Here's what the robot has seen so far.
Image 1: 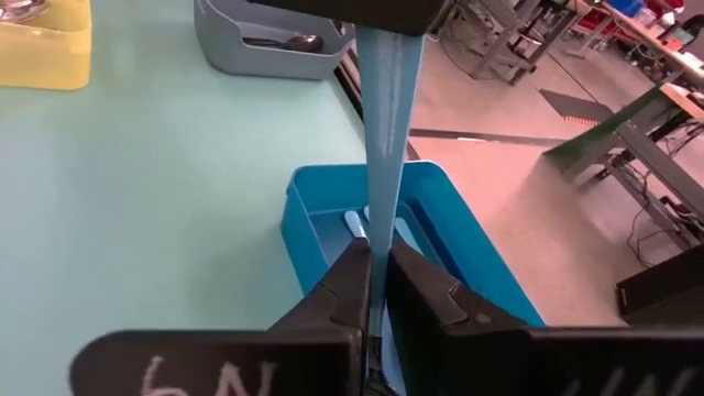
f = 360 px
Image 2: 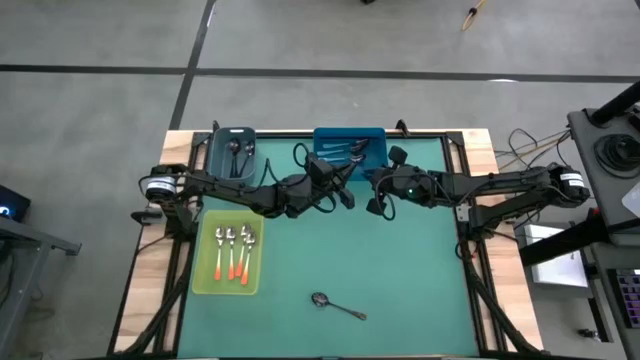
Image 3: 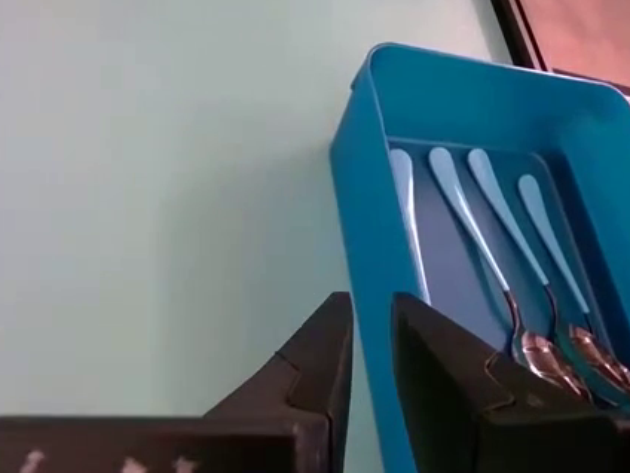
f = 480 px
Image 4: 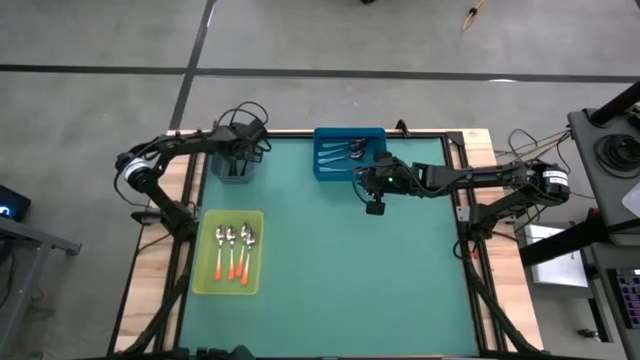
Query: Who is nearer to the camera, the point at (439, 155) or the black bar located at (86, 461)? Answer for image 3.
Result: The black bar located at (86, 461)
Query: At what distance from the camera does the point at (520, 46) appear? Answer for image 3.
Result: Roughly 1.2 ft
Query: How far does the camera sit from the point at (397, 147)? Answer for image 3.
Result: Roughly 1.0 ft
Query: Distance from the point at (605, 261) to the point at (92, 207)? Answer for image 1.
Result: Roughly 8.6 ft
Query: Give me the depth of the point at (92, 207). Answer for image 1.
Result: Roughly 0.9 ft
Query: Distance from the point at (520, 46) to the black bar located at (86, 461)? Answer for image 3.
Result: Roughly 1.3 ft
